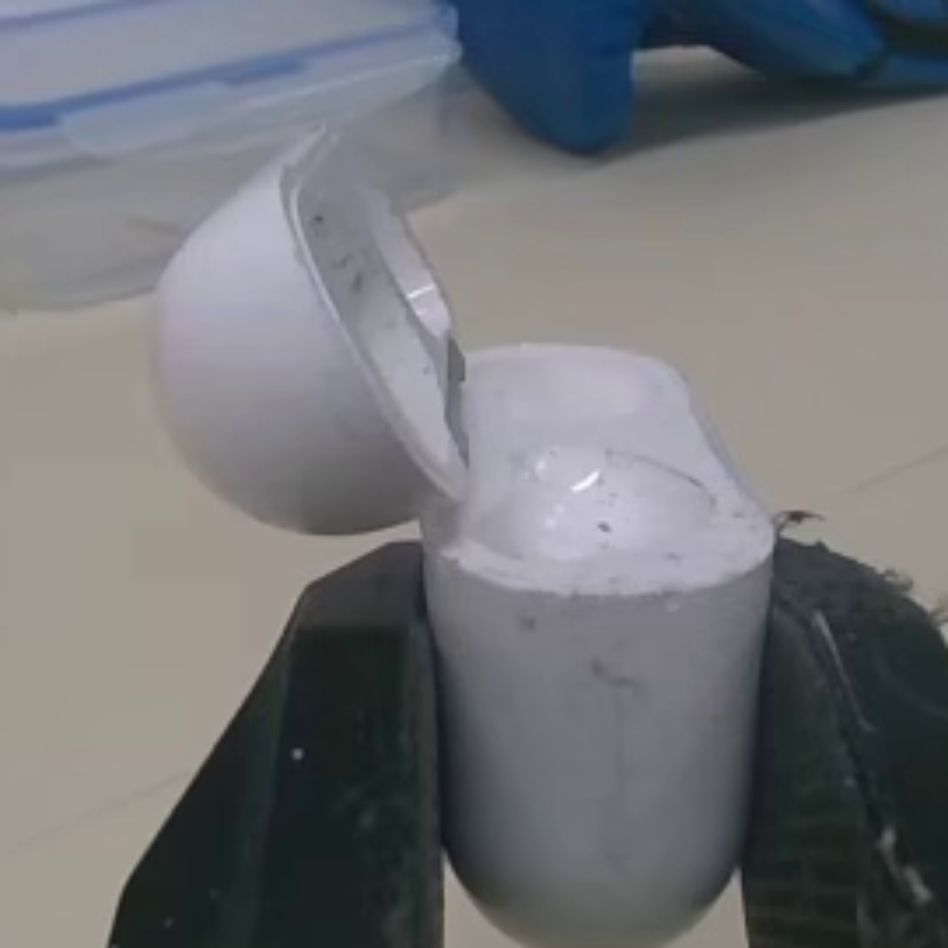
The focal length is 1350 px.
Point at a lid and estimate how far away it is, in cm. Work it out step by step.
Pixel: (306, 355)
Endpoints: (228, 204), (387, 523)
Size in the image = √((387 - 228)² + (523 - 204)²) = 356 px
Actual size ≈ 2.1 cm
Depth = focal length · actual size / size in the image = 1350 · 2.1 / 356 = 8.0 cm
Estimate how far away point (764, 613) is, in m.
0.08
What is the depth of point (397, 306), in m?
0.09
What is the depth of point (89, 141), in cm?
46.8
